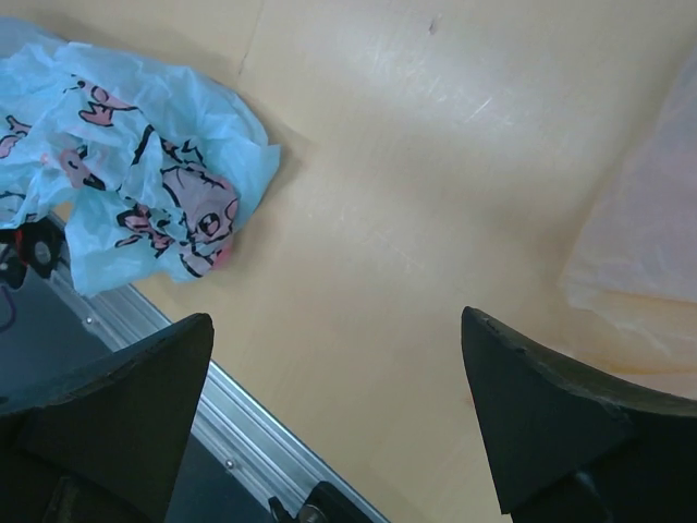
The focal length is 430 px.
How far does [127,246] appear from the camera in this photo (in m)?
0.34

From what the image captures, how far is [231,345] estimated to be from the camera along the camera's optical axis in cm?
39.9

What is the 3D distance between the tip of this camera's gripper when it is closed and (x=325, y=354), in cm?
21.0

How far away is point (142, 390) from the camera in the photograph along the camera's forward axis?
100 millimetres

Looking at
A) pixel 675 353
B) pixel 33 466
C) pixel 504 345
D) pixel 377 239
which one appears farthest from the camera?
pixel 377 239

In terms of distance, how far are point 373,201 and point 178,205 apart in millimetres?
140

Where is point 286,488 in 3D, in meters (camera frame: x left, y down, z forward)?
(0.059, 0.206, 0.394)

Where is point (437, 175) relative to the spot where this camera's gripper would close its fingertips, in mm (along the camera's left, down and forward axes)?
(-63, -78, 138)

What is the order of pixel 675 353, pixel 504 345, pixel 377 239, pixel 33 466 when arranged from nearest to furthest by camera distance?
1. pixel 33 466
2. pixel 504 345
3. pixel 675 353
4. pixel 377 239

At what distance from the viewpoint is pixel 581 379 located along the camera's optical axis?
0.281ft

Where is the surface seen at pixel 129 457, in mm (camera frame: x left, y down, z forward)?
(49, 42, 94)

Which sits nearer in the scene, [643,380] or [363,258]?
[643,380]

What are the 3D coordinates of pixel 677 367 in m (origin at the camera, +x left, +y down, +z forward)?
(-0.180, 0.057, 0.234)

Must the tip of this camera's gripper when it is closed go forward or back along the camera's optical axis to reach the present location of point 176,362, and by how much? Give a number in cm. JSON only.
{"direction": "back", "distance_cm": 3.0}

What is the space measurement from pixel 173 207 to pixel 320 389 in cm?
18.4

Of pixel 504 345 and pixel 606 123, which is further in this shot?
pixel 606 123

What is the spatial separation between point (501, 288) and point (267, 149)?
19.4 cm

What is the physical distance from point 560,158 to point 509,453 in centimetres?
20.0

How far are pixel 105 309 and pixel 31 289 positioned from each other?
155mm

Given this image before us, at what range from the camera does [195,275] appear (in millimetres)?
342

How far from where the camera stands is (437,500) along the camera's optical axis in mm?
323

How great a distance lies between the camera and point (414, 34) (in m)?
0.28

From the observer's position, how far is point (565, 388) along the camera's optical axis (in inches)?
3.18

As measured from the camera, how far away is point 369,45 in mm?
295

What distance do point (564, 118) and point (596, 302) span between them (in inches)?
4.29

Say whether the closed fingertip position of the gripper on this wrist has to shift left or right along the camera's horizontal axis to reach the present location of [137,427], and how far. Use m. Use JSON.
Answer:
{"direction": "left", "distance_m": 0.044}

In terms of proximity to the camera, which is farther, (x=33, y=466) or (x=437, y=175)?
(x=437, y=175)
